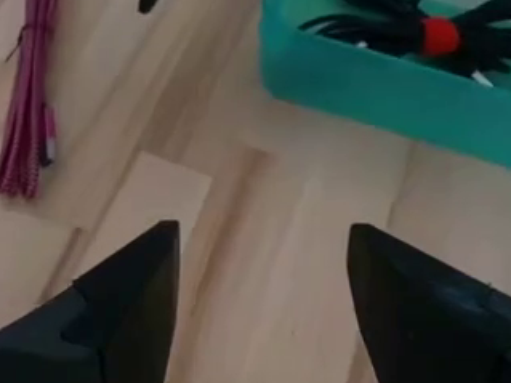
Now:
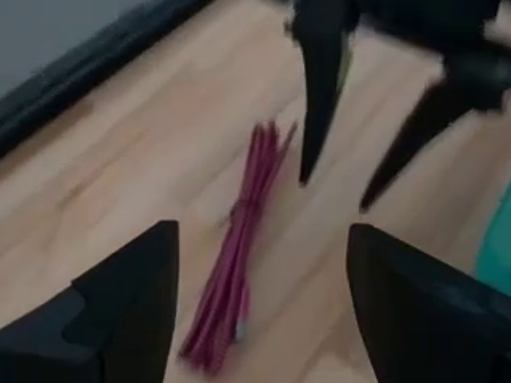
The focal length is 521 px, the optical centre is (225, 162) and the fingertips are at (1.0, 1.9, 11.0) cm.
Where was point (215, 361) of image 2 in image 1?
[30, 185]
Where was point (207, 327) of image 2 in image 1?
[13, 157]
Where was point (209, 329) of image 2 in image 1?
[15, 159]
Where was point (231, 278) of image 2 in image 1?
[30, 104]
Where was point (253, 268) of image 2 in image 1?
[54, 88]
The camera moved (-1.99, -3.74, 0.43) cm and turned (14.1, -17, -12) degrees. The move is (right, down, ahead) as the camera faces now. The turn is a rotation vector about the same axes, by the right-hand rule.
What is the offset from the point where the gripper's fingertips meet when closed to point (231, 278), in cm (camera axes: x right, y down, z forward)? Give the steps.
In image 1: (30, 104)
Lens distortion: small
Without the rotation = (30, 104) rotated by (-14.1, 17, 12) degrees = (195, 211)
Parallax in y = 211 - 278 = -67 px
Pixels from centre = 211 - 162 = 49 px
Depth = (focal length * move down - pixels from centre * move ahead) / parallax = (521 * (-3.74) - 49 * 0.43) / (-67) = (-1948.54 - 21.07) / (-67) = -1969.61 / (-67) = 29.4 cm
Right of the camera = (x - centre x) * depth / focal length = (231 - 225) * 29.4 / 521 = 0.3 cm
Down from the camera = (y - centre y) * depth / focal length = (278 - 162) * 29.4 / 521 = 6.5 cm
Offset = (right, down, depth) - fingertips = (0.3, 6.5, 29.4) - (1.0, 1.9, 11.0) = (-0.7, 4.6, 18.4) cm
Between the fingers? no
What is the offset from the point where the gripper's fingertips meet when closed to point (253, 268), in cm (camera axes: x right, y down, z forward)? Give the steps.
In image 1: (54, 88)
Lens distortion: small
Without the rotation = (54, 88) rotated by (-14.1, 17, 12) degrees = (220, 201)
Parallax in y = 201 - 268 = -67 px
Pixels from centre = 201 - 162 = 39 px
Depth = (focal length * move down - pixels from centre * move ahead) / parallax = (521 * (-3.74) - 39 * 0.43) / (-67) = (-1948.54 - 16.77) / (-67) = -1965.31 / (-67) = 29.3 cm
Right of the camera = (x - centre x) * depth / focal length = (253 - 225) * 29.3 / 521 = 1.6 cm
Down from the camera = (y - centre y) * depth / focal length = (268 - 162) * 29.3 / 521 = 6.0 cm
Offset = (right, down, depth) - fingertips = (1.6, 6.0, 29.3) - (1.0, 1.9, 11.0) = (0.6, 4.1, 18.3) cm
Between the fingers? no
